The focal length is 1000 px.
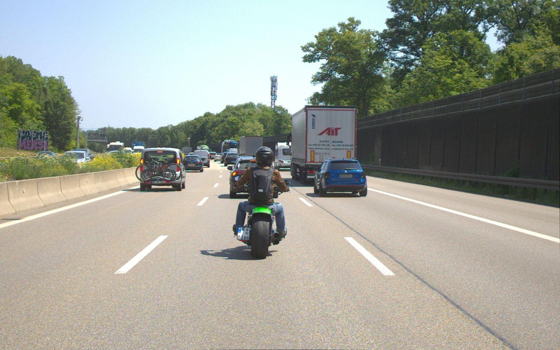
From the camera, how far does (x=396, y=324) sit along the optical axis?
912 cm

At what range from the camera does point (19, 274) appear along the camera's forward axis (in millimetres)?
12756

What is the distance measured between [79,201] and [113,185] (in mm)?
9331

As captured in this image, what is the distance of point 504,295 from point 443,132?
5166cm

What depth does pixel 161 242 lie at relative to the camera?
17.4 meters

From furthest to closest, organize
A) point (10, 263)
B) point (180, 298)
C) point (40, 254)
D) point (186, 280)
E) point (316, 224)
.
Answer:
1. point (316, 224)
2. point (40, 254)
3. point (10, 263)
4. point (186, 280)
5. point (180, 298)

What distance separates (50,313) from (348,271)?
4734 mm

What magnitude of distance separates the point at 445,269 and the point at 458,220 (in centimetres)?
1083

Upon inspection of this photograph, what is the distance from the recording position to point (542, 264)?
1429 centimetres

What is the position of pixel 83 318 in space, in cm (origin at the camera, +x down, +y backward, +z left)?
(134, -922, 180)

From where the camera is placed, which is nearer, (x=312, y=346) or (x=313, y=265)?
(x=312, y=346)

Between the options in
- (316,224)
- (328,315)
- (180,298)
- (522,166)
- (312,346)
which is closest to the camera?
(312,346)

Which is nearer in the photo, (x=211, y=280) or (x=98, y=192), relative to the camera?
(x=211, y=280)

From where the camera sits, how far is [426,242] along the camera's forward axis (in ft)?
58.8

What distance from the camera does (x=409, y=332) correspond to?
28.3ft

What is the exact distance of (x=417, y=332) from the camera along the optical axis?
863 centimetres

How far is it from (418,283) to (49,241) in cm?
793

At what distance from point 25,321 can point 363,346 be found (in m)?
3.19

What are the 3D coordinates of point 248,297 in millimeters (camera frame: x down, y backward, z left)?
(1348, -10752, 324)

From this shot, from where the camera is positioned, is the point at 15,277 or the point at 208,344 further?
the point at 15,277

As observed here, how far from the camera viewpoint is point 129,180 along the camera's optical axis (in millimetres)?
46936

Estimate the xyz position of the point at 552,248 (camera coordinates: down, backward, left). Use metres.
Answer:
(1.29, -16.85, -4.63)

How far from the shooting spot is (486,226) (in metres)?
21.8
